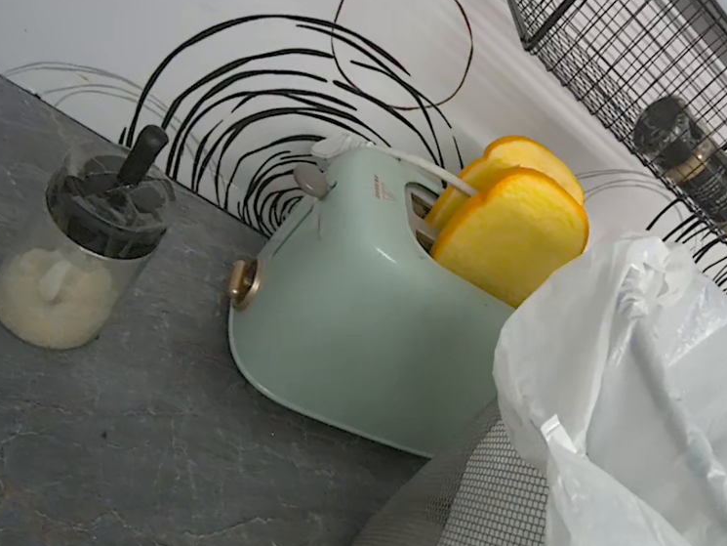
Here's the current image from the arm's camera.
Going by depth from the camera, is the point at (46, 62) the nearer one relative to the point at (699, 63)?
no
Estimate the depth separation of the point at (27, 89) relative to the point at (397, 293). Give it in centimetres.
16.4cm
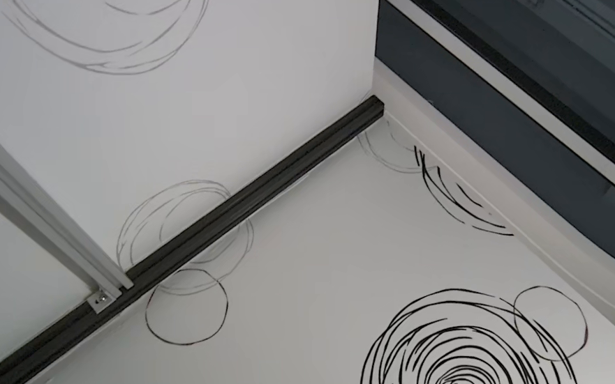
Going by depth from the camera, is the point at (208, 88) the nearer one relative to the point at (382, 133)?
yes
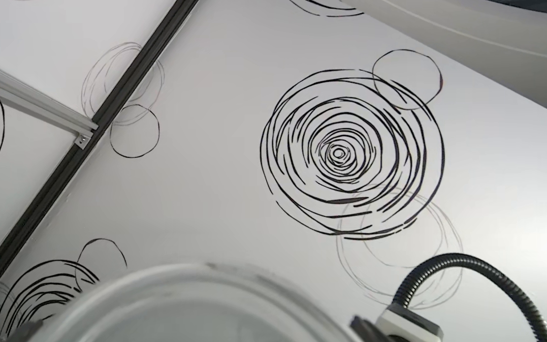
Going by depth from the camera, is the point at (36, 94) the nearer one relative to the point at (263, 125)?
yes
